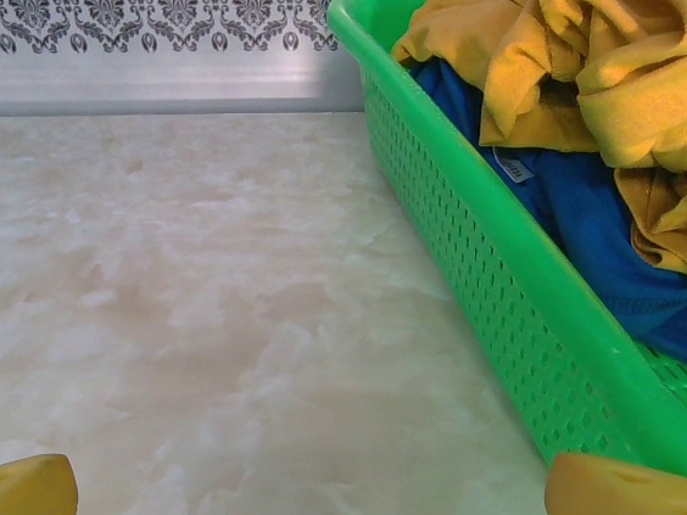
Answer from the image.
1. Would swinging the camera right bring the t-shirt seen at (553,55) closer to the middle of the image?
Yes.
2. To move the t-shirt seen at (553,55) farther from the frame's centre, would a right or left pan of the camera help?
Left.
